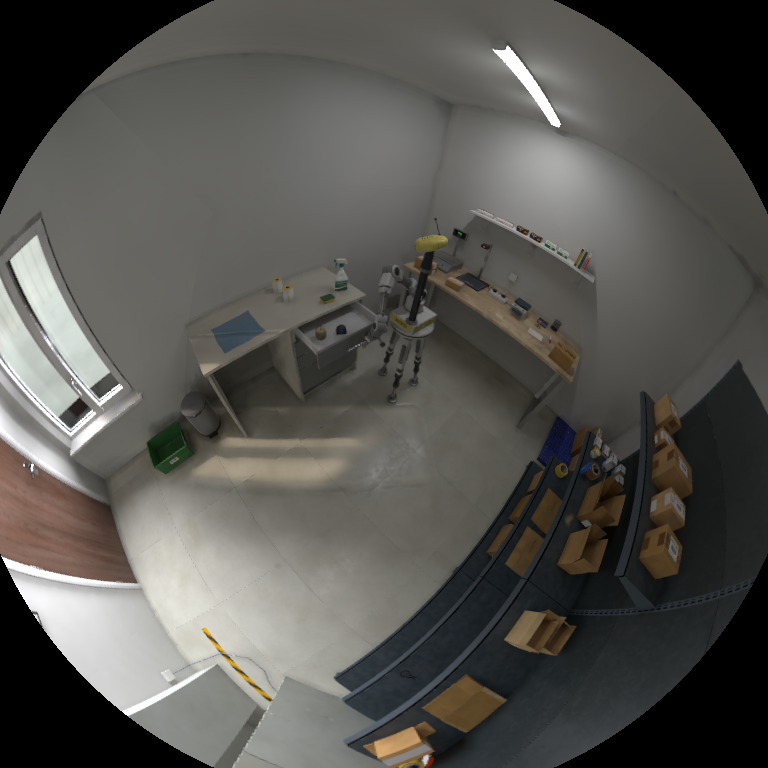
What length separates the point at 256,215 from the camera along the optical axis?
4.247 ft

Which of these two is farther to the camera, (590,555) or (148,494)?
(148,494)

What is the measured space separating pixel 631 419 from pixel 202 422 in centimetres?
413.8

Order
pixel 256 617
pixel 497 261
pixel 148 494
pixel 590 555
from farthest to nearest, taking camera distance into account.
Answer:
pixel 497 261 → pixel 148 494 → pixel 256 617 → pixel 590 555

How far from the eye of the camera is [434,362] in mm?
2751

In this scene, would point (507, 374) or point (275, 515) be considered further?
point (507, 374)

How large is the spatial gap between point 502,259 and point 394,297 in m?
1.490

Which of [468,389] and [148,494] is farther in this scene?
[468,389]

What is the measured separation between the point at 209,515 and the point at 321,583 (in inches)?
39.09

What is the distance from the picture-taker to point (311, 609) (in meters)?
1.189

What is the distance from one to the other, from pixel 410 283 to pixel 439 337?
1.592 meters

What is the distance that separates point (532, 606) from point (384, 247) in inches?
122.51

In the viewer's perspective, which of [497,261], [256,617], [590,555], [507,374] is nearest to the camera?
[590,555]

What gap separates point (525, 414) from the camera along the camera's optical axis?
2442mm

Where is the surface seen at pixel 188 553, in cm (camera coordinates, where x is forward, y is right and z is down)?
(120.7, -149.3, 129.4)

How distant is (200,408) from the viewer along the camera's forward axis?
1607mm

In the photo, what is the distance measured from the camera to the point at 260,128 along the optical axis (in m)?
0.827

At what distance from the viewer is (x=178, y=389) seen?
1651 mm

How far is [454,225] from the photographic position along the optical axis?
7.652 feet

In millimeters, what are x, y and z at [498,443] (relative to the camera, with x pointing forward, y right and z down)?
(2216, 1100, 571)

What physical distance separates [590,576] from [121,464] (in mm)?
3733

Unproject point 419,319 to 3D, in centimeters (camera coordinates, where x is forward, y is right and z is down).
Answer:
(171.7, 24.8, -45.0)

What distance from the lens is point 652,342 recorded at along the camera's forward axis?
1.338 m
